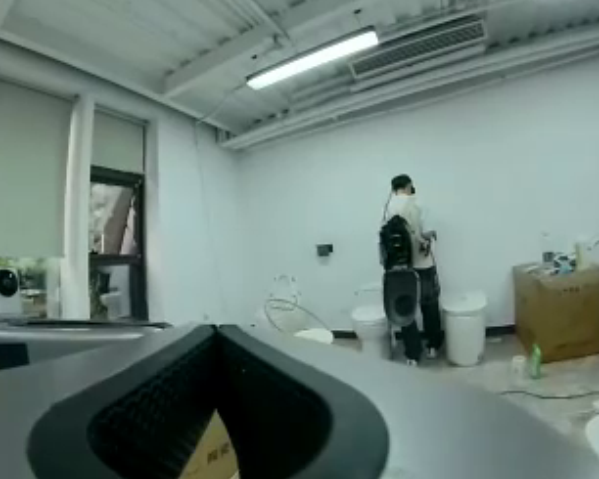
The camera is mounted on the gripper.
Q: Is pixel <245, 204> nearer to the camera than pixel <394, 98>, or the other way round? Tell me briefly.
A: Pixel <394, 98> sits closer.
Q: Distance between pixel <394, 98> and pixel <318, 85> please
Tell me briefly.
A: It's about 3.0 feet.
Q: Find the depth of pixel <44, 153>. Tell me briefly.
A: About 5.9 feet from the camera.
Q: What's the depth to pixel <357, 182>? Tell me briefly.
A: 11.6 feet.
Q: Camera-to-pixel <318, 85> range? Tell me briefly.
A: 10.3 feet from the camera.
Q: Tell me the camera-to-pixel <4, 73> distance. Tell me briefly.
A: 4.3 feet from the camera.
